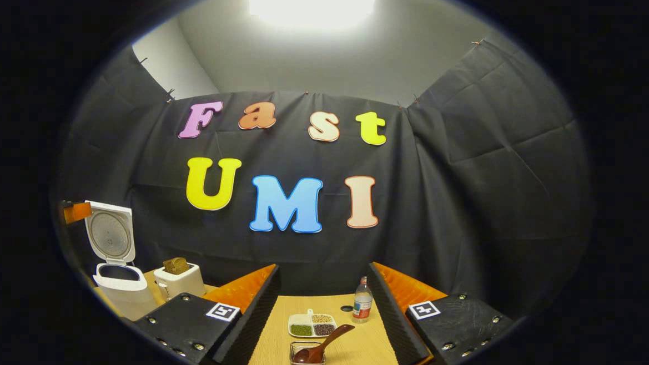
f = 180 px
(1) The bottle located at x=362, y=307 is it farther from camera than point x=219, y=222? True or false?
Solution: False
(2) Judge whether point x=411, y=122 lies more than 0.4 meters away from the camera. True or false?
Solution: True
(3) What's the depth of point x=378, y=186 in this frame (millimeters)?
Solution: Looks like 952 millimeters.
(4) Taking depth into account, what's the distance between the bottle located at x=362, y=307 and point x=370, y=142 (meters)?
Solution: Somewhere around 0.948 meters.
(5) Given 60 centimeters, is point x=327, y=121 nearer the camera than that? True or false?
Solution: False
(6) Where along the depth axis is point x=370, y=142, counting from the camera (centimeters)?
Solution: About 102.8 centimeters from the camera.
